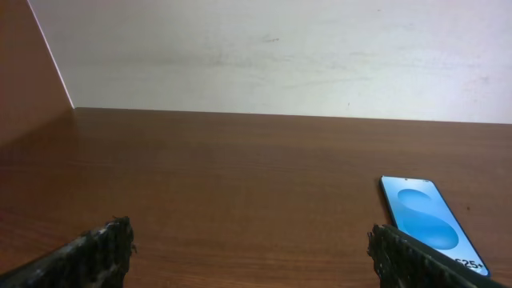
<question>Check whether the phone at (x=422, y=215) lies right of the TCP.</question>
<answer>yes</answer>
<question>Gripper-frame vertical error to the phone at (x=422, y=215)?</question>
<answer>down by 15.1cm</answer>
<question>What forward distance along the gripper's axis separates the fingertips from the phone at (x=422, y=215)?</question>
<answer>18.2cm</answer>
